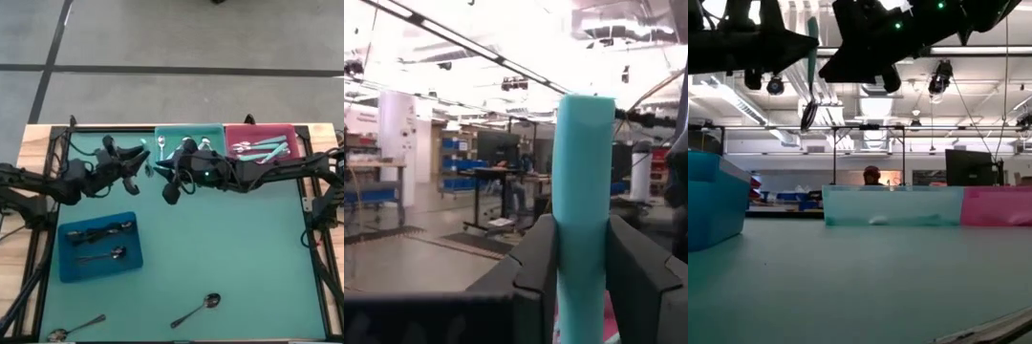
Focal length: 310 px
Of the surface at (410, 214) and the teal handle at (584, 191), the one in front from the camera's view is the teal handle at (584, 191).
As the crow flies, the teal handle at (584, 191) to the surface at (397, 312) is 0.07m.
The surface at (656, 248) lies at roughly 0.07m from the camera.
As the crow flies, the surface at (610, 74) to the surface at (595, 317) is 5.41m.
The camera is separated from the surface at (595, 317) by 0.10m.
